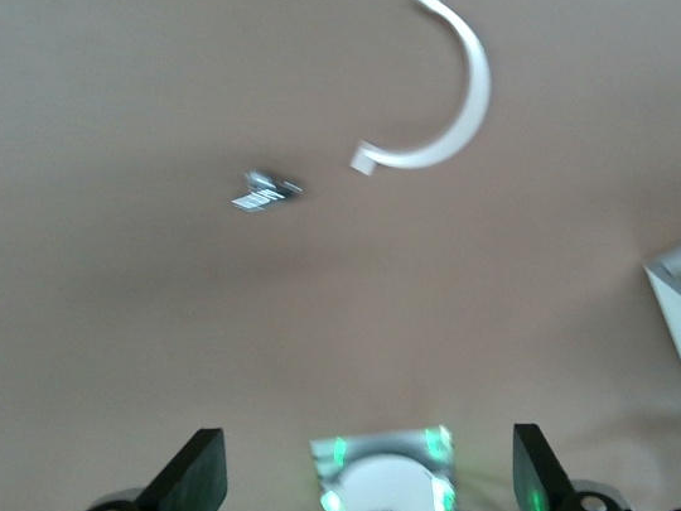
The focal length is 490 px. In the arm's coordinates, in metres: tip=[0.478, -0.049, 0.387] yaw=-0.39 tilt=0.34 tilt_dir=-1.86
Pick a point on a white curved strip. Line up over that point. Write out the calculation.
White curved strip: pixel (425, 155)
Going straight down, the gripper lands at: (378, 163)
Gap right in the image ≈ 0.050 m
Gap up in the image ≈ 0.008 m
Image right, in the arm's axes = (cos(yaw), sin(yaw)) = (cos(-0.39), sin(-0.39)) = (0.925, -0.380)
Image up, in the arm's axes = (-sin(yaw), cos(yaw)) = (0.380, 0.925)
Move = gap right × image right + gap up × image up = 0.050 × (0.925, -0.380) + 0.008 × (0.380, 0.925) = (0.049, -0.012) m
Goal = tip + move = (0.478, -0.049) + (0.049, -0.012) = (0.527, -0.061) m
Distance to move = √(0.049² + (-0.012)²) = 0.050 m
Lined up before moving (within 0.02 m)? 0.050 ≥ 0.02, so no
